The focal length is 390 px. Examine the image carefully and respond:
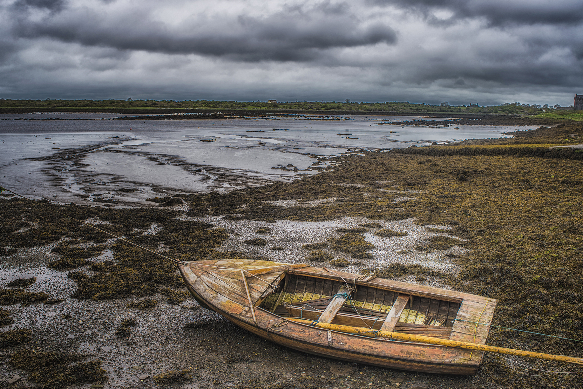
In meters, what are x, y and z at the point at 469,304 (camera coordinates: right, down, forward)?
(2.85, 1.76, 6.35)

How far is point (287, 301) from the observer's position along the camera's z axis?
293 inches

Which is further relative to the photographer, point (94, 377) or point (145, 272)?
point (145, 272)

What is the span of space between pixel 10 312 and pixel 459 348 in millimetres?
7933

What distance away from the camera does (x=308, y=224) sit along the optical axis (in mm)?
13207

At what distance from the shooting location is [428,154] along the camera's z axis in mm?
31309

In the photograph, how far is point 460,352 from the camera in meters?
5.30

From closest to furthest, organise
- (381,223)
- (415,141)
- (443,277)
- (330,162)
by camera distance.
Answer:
(443,277) < (381,223) < (330,162) < (415,141)

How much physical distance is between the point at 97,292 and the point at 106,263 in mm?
1671

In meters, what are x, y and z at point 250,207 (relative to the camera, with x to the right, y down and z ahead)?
(-1.61, 0.50, 15.45)

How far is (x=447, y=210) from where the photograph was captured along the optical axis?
14.5 metres

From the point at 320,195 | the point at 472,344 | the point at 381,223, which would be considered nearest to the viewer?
the point at 472,344

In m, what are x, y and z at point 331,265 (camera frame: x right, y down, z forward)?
(0.97, 1.74, 9.66)

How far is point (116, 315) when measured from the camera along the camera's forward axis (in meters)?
7.45

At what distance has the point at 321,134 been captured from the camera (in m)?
62.2

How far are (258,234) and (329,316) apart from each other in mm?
6057

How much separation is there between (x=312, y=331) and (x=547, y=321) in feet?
14.0

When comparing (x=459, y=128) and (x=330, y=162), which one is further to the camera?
(x=459, y=128)

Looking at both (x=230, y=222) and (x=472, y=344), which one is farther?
(x=230, y=222)

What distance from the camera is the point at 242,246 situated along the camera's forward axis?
1111cm

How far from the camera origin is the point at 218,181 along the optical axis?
21372mm

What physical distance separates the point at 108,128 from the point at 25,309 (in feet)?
229

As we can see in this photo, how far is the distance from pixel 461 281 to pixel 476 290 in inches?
19.3
